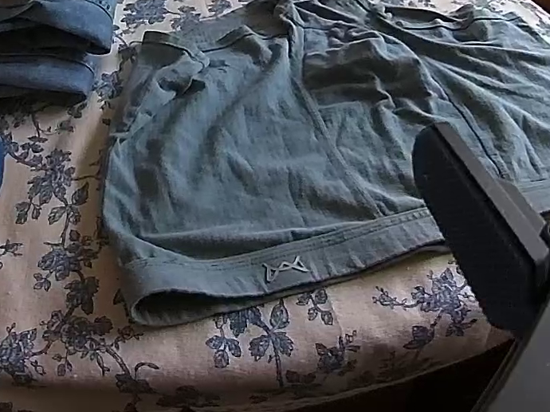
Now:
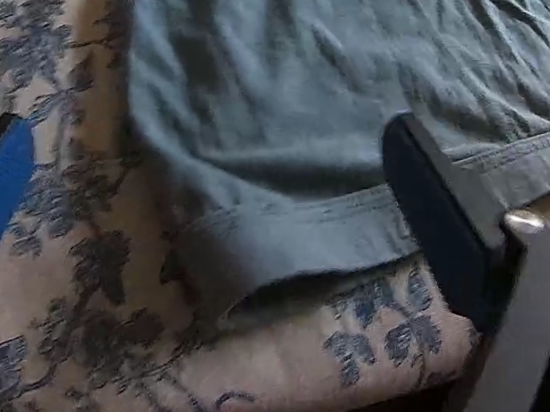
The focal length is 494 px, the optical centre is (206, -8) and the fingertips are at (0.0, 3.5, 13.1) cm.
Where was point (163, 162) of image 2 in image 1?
[115, 238]
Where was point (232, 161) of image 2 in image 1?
[159, 238]
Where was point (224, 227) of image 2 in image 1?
[138, 267]
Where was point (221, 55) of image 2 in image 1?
[162, 179]
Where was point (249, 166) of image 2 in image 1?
[169, 241]
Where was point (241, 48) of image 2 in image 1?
[175, 174]
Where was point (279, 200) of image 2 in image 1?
[182, 257]
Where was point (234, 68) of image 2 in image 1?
[168, 186]
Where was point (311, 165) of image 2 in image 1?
[208, 239]
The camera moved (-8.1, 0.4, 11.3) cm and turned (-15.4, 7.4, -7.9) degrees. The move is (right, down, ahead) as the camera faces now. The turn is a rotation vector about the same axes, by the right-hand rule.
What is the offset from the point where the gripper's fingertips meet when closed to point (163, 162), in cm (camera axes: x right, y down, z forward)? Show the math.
Same point in image 1: (115, 238)
Lens distortion: too large to triangulate
Depth by eye: about 14.4 cm
Right of the camera: about -1.3 cm
Down from the camera: about 5.2 cm
Offset = (right, down, depth) - fingertips = (-1.3, 5.2, 14.4) - (0.0, 3.5, 13.1) = (-1.3, 1.7, 1.3) cm
Between the fingers? no
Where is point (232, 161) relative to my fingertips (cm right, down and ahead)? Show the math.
Same point in image 1: (159, 238)
Lens distortion: too large to triangulate
Depth by eye: about 15.4 cm
Right of the camera: about 0.9 cm
Down from the camera: about 5.5 cm
Offset = (right, down, depth) - fingertips = (0.9, 5.5, 15.4) - (0.0, 3.5, 13.1) = (0.9, 2.0, 2.3) cm
Between the fingers? no
